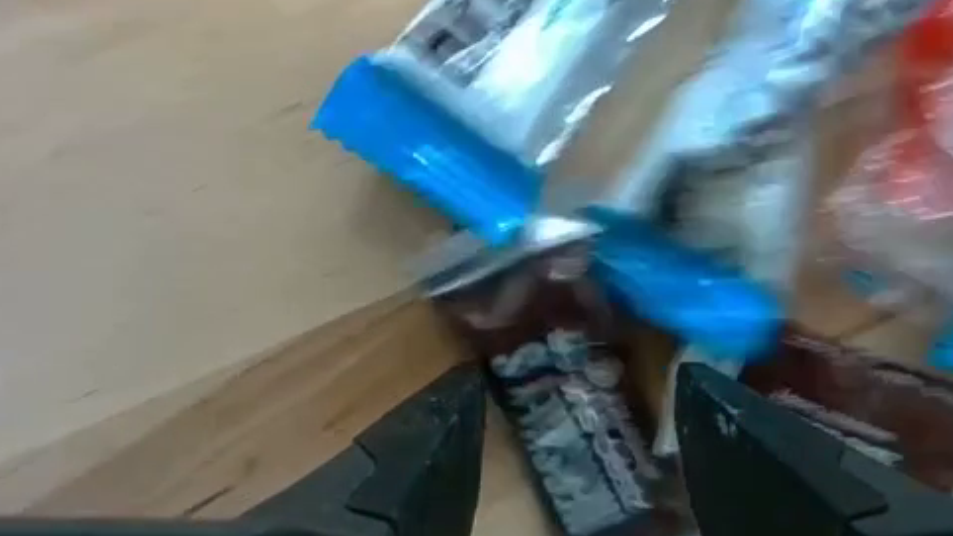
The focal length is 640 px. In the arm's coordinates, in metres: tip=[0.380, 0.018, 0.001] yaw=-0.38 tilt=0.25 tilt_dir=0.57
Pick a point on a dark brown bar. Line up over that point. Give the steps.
Dark brown bar: at (574, 447)
Spot straight below the gripper: (587, 396)
Error right in the picture ≈ -0.003 m
Error up in the picture ≈ -0.006 m
Picture right, in the arm's axes = (cos(yaw), sin(yaw)) = (cos(-0.38), sin(-0.38)) = (0.929, -0.371)
Picture up, in the arm's axes = (-sin(yaw), cos(yaw)) = (0.371, 0.929)
Move = error right × picture right + error up × picture up = -0.003 × (0.929, -0.371) + (-0.006) × (0.371, 0.929) = (-0.005, -0.004) m
New position = tip + move = (0.380, 0.018) + (-0.005, -0.004) = (0.375, 0.014) m
Length of the move = √((-0.005)² + (-0.004)²) = 0.006 m
Lined up before moving (within 0.02 m)? 0.006 < 0.02, so yes
